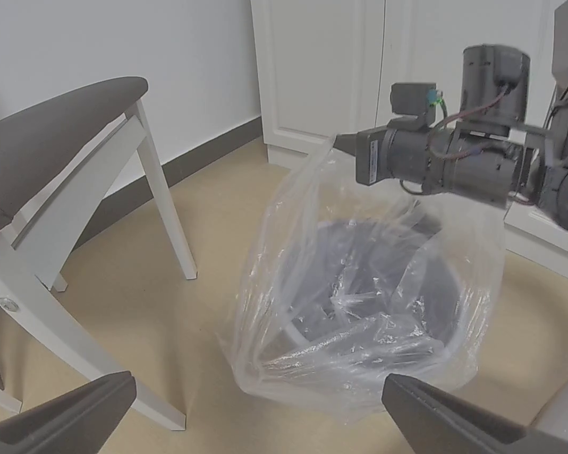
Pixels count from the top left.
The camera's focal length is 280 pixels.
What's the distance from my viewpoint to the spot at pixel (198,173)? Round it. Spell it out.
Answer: One hundred one centimetres
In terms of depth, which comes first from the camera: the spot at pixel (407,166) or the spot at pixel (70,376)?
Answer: The spot at pixel (407,166)
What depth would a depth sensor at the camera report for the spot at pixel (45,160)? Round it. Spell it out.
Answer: Fourteen centimetres
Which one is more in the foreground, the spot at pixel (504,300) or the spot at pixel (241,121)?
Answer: The spot at pixel (504,300)
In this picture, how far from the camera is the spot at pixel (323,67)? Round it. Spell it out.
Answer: Seventy centimetres
